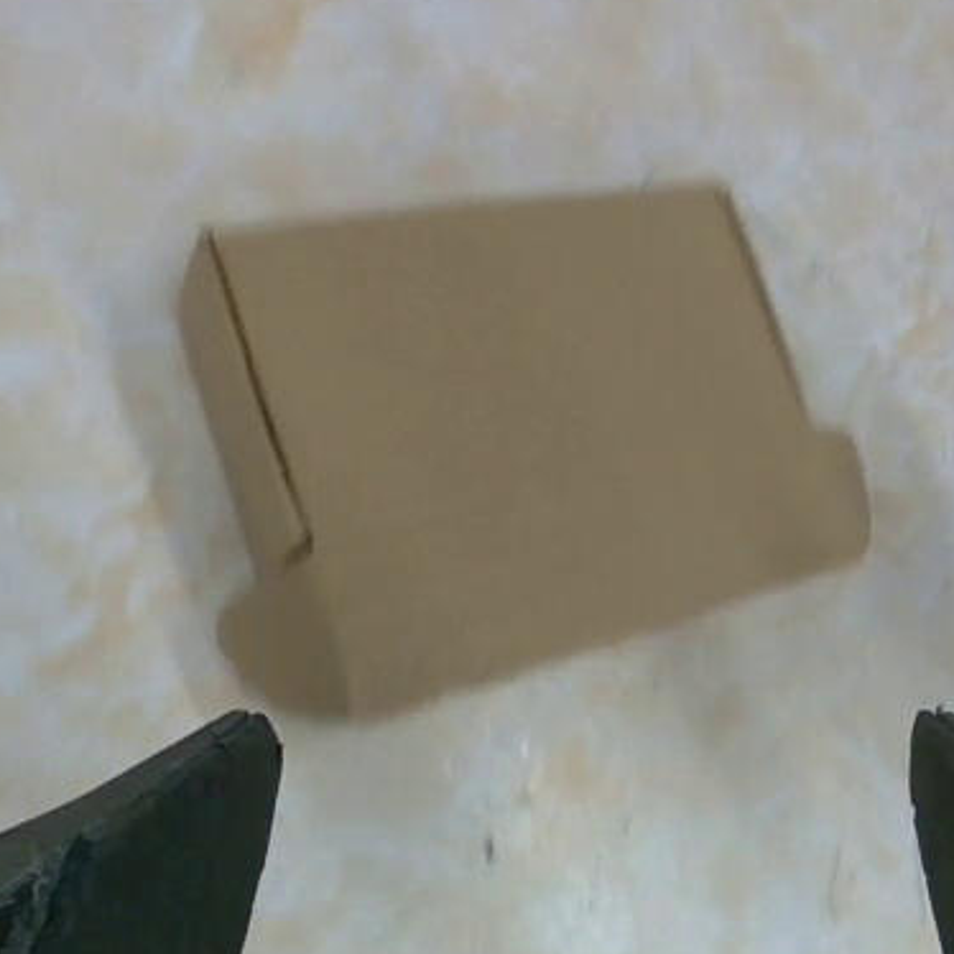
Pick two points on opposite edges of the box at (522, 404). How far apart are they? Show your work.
Actual span: about 14.1 cm
Edge pixels: (498, 201), (554, 657)
Span in pixels = sqrt((554 - 498)^2 + (657 - 201)^2) = 459 px
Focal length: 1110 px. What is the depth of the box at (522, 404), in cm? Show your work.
Distance from the camera = focal length * actual span / span in pixels = 1110 * 14.1 / 459 = 34.1 cm
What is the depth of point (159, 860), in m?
0.108
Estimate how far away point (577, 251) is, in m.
0.345
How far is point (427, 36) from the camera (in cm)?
40.2
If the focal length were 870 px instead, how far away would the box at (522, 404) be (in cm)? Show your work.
Distance from the camera = focal length * actual span / span in pixels = 870 * 14.1 / 459 = 26.7 cm
